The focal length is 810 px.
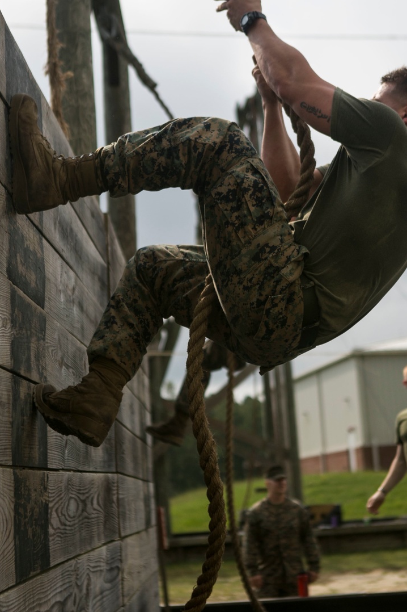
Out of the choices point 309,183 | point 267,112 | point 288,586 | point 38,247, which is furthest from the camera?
point 288,586

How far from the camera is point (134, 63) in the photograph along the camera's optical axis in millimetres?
6252

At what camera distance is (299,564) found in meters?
6.62

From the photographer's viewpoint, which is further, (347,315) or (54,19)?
(54,19)

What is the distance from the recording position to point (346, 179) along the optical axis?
7.32 ft

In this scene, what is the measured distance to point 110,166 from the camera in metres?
2.06

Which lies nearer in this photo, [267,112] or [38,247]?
[38,247]

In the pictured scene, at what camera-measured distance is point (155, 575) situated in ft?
14.5

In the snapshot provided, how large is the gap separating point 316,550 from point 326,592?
1.25 m

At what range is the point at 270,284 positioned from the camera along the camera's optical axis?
6.87ft

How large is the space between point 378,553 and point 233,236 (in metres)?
8.06

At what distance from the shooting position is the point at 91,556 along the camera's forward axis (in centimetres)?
235

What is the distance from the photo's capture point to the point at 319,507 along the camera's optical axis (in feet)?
32.8

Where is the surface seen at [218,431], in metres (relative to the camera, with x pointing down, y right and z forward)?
(2.06, 0.25, 13.25)

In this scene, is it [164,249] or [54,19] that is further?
[54,19]

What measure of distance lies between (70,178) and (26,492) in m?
0.79

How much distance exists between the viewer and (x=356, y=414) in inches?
804

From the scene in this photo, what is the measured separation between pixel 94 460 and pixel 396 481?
150 inches

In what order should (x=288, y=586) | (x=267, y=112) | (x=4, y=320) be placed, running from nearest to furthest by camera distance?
1. (x=4, y=320)
2. (x=267, y=112)
3. (x=288, y=586)

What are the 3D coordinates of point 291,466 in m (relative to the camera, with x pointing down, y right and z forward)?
(2.21, 1.22, 11.18)

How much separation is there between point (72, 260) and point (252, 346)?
0.64 meters

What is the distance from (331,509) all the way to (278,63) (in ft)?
27.7

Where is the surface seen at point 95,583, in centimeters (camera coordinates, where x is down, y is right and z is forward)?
(82, -32, 238)
